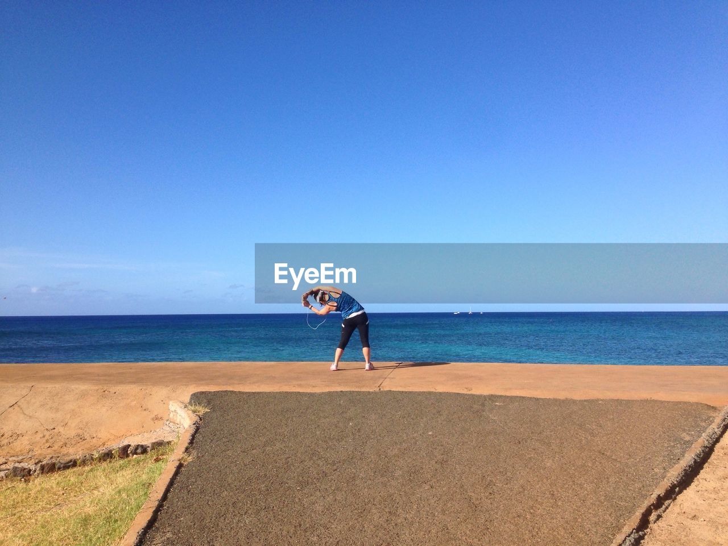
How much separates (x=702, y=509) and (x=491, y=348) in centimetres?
3415

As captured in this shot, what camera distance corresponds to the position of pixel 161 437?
7789 mm

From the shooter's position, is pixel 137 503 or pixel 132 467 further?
pixel 132 467

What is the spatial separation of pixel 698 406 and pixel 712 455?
6.23ft

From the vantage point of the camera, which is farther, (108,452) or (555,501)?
(108,452)

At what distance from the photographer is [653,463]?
518cm

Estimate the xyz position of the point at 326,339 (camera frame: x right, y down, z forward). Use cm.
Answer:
(-369, 652, 5034)

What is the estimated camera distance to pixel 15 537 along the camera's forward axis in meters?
5.20

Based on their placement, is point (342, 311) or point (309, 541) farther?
point (342, 311)

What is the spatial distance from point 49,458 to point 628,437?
7986mm

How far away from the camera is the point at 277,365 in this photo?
1212 centimetres

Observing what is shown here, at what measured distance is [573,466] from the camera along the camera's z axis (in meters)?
5.16

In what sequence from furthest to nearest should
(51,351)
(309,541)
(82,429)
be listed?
(51,351), (82,429), (309,541)

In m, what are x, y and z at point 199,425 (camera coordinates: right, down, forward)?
(-2.19, 2.03, 6.87)

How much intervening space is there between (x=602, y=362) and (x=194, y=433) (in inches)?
965

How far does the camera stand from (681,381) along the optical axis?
9.16 meters

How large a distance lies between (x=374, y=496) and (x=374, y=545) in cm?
80

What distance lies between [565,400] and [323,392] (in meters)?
3.79

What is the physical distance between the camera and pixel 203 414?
7352 mm

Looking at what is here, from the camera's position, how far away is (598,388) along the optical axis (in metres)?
8.49

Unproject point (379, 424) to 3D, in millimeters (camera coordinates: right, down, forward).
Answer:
(196, 1965, 6711)

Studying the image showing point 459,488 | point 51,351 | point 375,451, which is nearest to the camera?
point 459,488

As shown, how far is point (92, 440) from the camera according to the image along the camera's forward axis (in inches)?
347
